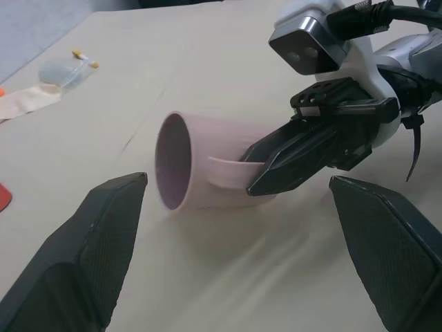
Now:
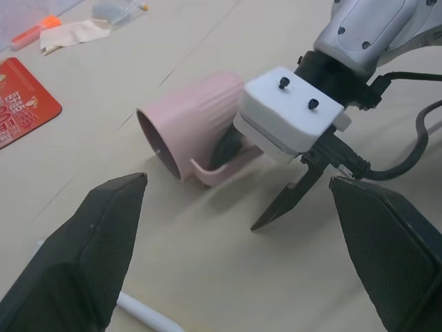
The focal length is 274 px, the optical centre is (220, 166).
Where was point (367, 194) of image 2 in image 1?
on the gripper
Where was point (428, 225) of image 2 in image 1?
on the gripper
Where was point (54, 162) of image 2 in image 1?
[9, 267]
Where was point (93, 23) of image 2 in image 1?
[40, 89]
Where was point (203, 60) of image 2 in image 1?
[164, 117]
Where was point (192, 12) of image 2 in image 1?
[145, 65]
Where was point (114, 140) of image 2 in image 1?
hidden
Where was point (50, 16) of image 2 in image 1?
out of view
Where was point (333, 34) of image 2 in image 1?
moved
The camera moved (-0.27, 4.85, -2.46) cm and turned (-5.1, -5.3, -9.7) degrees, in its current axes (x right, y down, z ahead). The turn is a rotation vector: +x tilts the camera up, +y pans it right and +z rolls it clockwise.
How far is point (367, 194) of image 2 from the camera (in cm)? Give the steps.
Match in image 1: it moves with the camera, so can't triangulate
Depth by eye ≈ 8.0 cm
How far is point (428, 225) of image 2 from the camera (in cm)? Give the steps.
Match in image 1: it moves with the camera, so can't triangulate
Depth by eye ≈ 6.5 cm
